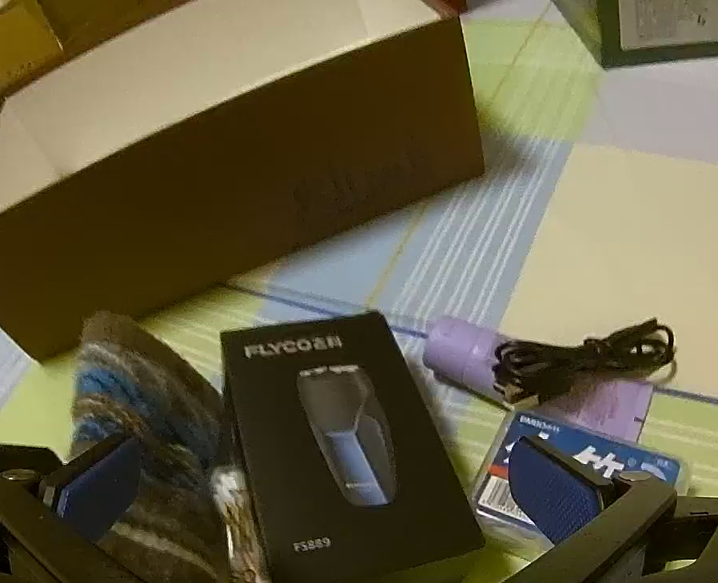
Is it point <394, 576> or point <339, 69> that's closer to the camera?
=> point <394, 576>
In this picture, how far from the camera is point <277, 126> (centimetres)? Digits only.
=> 31.9
Quick one: depth of point <546, 216> (centimetres)? Digits only.
=> 35.2
From the camera's point of view, is point <345, 394> or point <97, 571> farther away?
=> point <345, 394>
the depth at point <404, 95> (centimetres)? Digits only.
=> 32.7
